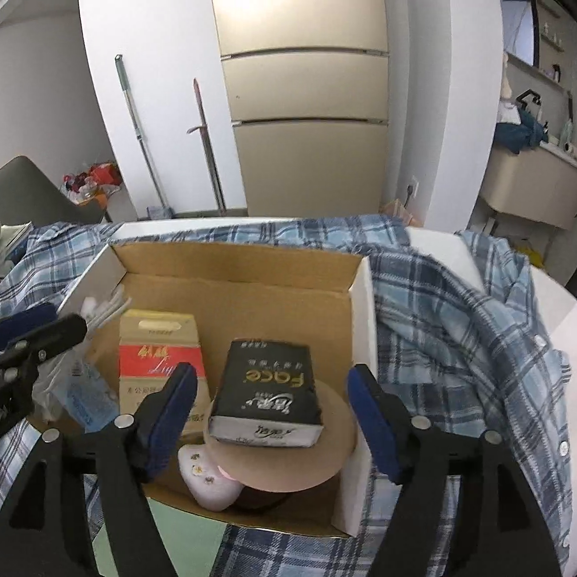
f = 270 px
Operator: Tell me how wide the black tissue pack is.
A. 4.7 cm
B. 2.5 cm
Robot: A. 4.7 cm
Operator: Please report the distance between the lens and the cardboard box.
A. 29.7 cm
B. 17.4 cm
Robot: B. 17.4 cm
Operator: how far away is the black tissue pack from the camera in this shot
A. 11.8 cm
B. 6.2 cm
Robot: A. 11.8 cm
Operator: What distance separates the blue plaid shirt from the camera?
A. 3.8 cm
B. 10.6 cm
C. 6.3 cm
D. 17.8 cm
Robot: D. 17.8 cm
